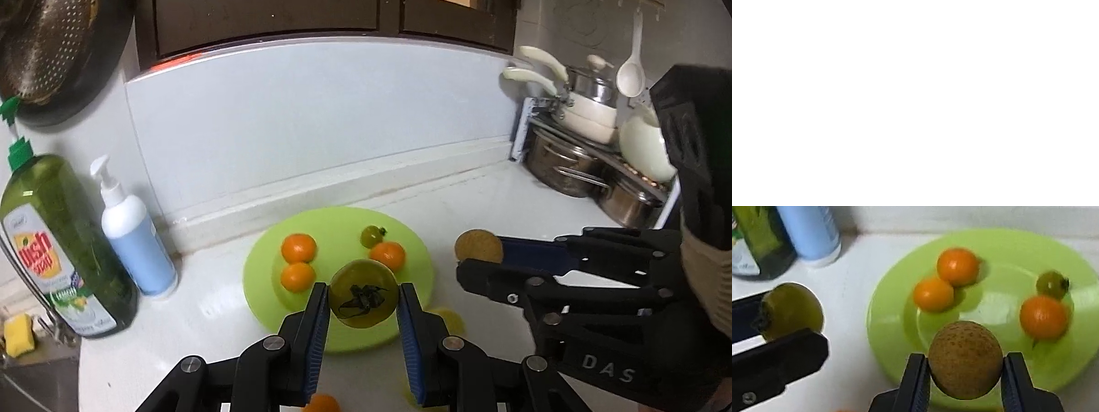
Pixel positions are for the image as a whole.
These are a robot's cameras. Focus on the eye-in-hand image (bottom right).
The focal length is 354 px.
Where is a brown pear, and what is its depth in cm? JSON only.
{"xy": [966, 359], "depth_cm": 11.0}
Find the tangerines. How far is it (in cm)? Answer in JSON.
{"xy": [1043, 317], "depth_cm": 27.9}
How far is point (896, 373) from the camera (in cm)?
27.4
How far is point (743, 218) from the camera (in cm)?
35.2
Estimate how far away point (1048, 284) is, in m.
0.321
